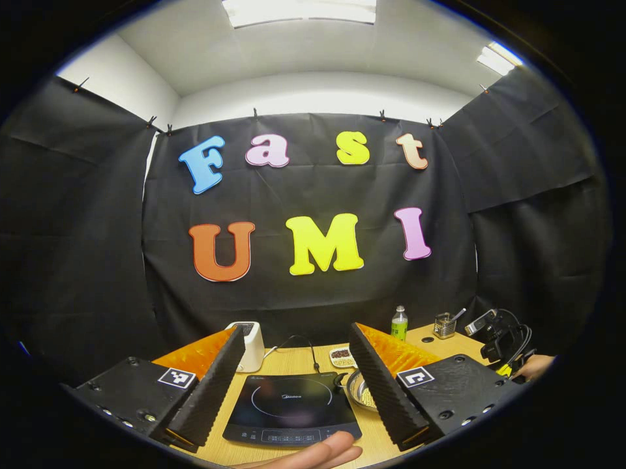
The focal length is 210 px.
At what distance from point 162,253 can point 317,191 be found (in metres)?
0.820

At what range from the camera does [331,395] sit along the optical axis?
372mm

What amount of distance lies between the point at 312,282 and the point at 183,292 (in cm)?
60.1

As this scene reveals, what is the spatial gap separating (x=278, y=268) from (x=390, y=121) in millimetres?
1229

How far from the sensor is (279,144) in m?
0.982

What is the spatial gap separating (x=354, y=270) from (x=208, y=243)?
2.232ft

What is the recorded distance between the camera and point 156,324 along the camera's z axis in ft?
2.200

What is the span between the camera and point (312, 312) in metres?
0.868

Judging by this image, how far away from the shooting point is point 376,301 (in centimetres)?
89.3

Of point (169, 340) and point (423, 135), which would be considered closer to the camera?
point (169, 340)

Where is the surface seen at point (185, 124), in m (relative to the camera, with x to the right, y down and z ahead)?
(-0.853, -0.864, 1.036)

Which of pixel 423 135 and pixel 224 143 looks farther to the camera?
pixel 423 135

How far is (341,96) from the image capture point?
119.0cm

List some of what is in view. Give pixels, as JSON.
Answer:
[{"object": "pot", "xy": [360, 389]}, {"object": "cooktop", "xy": [291, 409]}]

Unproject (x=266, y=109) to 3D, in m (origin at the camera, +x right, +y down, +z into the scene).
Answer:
(-0.291, -0.932, 1.112)

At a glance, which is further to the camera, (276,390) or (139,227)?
(139,227)

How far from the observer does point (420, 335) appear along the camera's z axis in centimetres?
71.7

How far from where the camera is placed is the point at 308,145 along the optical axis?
1.003 metres
